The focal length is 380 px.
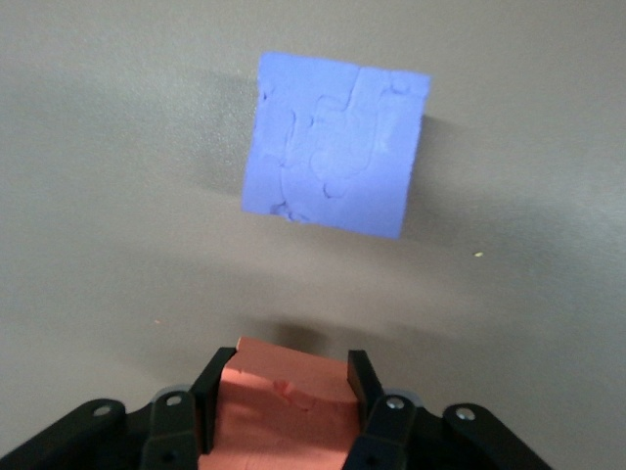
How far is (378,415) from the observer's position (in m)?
0.109

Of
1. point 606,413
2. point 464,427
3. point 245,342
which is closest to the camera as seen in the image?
point 464,427

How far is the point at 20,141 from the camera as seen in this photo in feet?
0.688

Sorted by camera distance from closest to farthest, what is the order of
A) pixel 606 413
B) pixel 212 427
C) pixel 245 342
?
pixel 212 427, pixel 245 342, pixel 606 413

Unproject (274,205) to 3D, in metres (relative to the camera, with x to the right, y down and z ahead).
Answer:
(-0.016, -0.013, 0.145)

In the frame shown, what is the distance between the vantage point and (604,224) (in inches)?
7.47

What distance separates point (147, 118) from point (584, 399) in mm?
282

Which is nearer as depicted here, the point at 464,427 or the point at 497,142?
the point at 464,427

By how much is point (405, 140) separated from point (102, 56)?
0.168 m

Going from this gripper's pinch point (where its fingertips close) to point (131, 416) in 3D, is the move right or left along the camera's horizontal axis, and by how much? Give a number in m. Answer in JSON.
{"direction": "left", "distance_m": 0.046}

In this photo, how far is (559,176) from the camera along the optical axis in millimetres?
188

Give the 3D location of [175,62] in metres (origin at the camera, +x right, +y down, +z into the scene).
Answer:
(-0.073, -0.091, 0.195)

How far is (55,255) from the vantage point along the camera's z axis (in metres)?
0.220

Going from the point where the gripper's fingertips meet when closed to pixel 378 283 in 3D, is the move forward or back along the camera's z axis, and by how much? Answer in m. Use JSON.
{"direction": "forward", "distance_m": 0.042}

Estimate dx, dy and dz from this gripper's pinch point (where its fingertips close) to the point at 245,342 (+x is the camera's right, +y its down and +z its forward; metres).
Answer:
(-0.023, -0.013, 0.019)

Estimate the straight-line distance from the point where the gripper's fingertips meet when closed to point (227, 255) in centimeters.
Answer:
8.1

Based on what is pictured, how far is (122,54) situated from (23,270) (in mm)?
139

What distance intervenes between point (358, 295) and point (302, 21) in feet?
0.470

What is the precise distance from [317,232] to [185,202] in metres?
0.074

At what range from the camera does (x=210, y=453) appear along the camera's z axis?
0.133 meters

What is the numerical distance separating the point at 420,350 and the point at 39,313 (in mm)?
227

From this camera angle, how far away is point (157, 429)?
10.0cm

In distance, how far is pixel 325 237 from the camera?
8.05 inches

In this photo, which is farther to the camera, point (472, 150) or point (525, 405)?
point (525, 405)

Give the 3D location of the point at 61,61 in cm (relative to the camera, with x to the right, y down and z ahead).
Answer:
(-13.6, -9.5, 20.0)

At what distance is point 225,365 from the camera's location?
0.474 ft

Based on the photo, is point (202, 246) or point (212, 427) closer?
point (212, 427)
